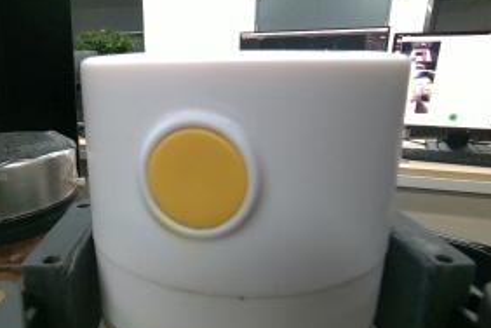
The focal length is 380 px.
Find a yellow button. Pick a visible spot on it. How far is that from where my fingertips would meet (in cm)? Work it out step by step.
Where the fingertips would meet: pixel (224, 219), depth ≈ 11.2 cm
Yellow button: pixel (195, 166), depth ≈ 5.8 cm
Ahead = object depth - fingertip depth = 5.8 - 11.2 = -5.4 cm
Right of the fingertips ≈ -0.9 cm
Down from the fingertips ≈ -1.1 cm
Total distance = sqrt(ahead^2 + right^2 + down^2) = sqrt((-5.4)^2 + (-0.9)^2 + (-1.1)^2) = 5.6 cm
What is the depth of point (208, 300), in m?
0.064
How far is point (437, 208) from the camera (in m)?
1.320
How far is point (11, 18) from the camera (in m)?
1.272
